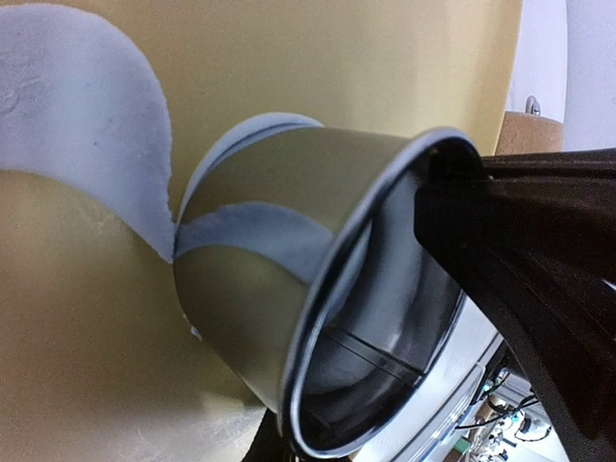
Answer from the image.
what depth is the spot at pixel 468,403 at 369 millimeters
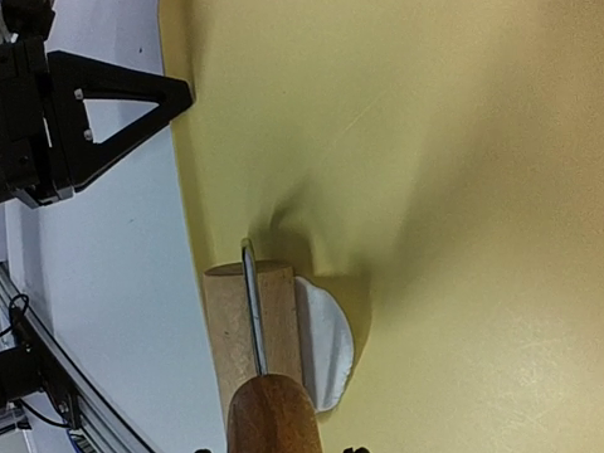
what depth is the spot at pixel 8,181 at 159 millimeters
